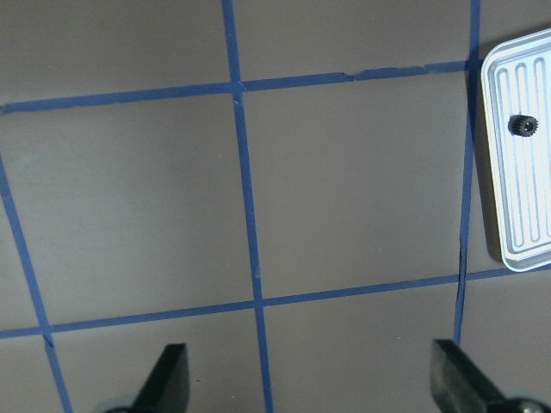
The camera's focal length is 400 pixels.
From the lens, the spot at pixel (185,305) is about 17.8 in away.
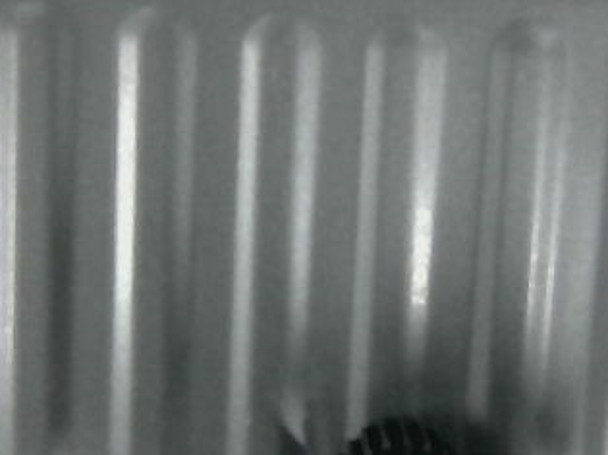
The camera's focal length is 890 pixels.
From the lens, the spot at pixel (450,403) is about 5.9 in away.
